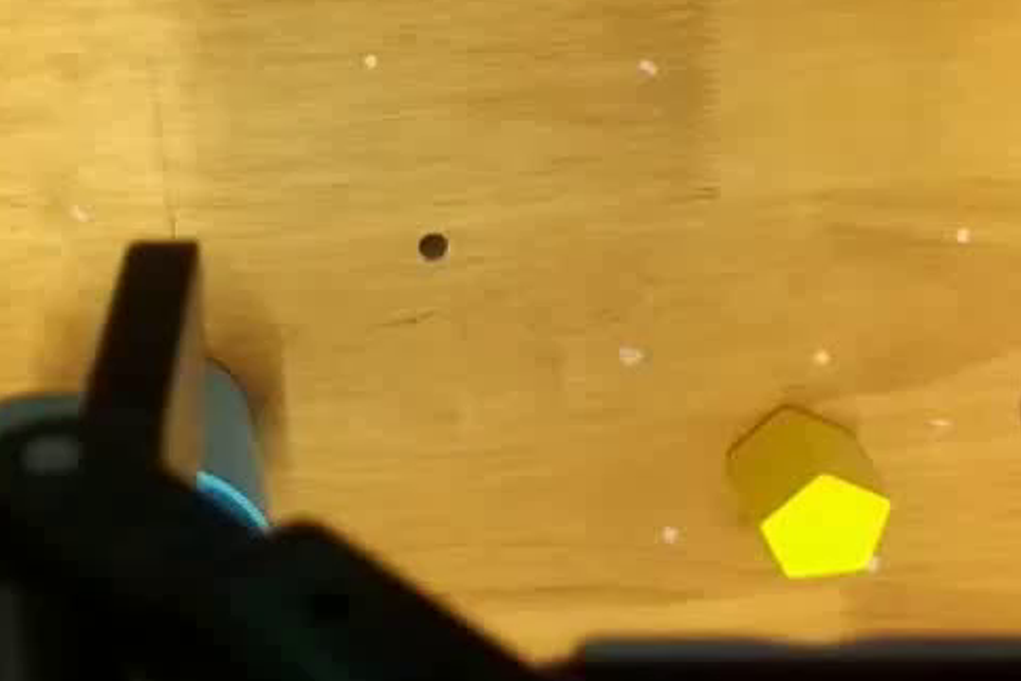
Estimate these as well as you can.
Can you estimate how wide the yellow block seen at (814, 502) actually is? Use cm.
About 4.3 centimetres.

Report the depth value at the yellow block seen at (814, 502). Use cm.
About 50.5 centimetres.

